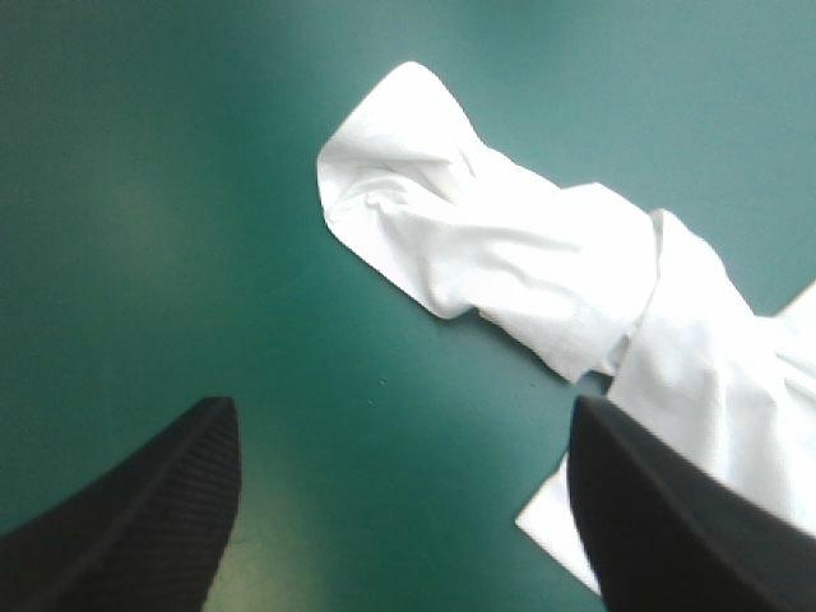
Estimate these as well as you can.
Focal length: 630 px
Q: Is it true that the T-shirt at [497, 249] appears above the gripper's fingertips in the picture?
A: Yes.
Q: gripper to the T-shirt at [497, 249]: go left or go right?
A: To bring the tool in line with the T-shirt at [497, 249], nudge it right.
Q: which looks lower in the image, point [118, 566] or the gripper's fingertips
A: In the image, point [118, 566] appears lower than the gripper's fingertips.
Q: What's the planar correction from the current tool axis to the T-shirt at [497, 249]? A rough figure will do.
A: To center the T-shirt at [497, 249] on the tool axis, the gripper moves 6 centimeters right and 5 centimeters down.
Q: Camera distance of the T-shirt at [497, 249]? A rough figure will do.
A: Along the camera's viewing axis, the T-shirt at [497, 249] is 38 centimeters out.
